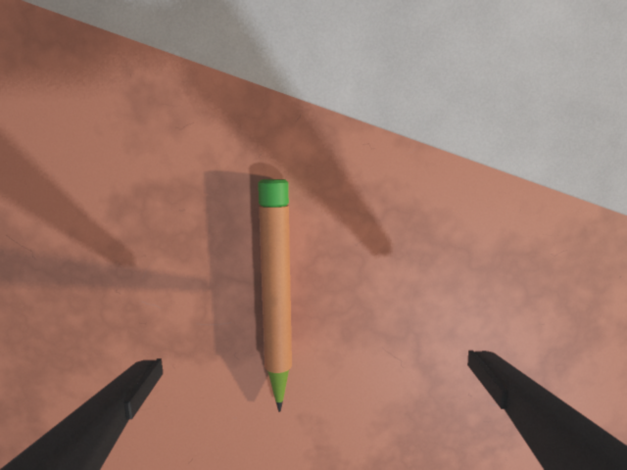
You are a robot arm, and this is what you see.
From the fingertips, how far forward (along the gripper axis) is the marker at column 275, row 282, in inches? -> 1.1 in along the approach axis.
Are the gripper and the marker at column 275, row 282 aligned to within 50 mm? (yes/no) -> yes
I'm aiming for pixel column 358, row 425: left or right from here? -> Pretty sure it's right.
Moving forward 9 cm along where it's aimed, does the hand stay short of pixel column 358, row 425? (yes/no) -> no
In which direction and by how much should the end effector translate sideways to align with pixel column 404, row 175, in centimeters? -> It comes to 3.5 cm to the right.
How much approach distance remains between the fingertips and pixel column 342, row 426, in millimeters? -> Approximately 40 mm.
